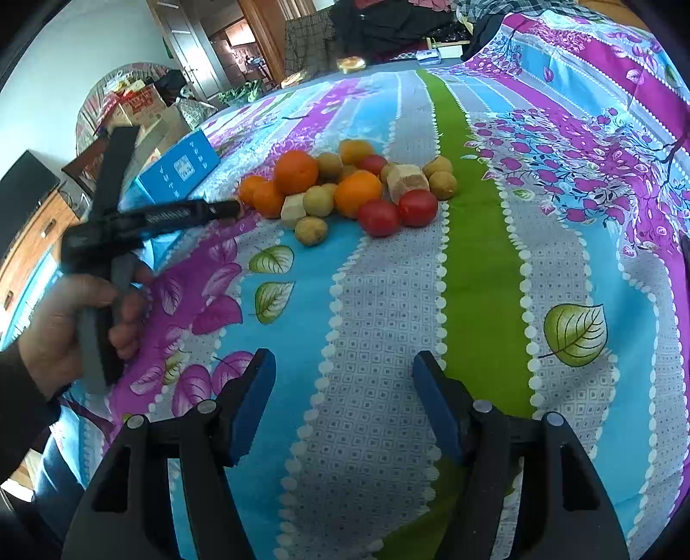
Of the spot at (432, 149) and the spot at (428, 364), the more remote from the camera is the spot at (432, 149).
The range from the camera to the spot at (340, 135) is 333 mm.
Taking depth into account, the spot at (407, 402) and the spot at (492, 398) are 39 mm apart.
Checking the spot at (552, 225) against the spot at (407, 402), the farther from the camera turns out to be the spot at (552, 225).
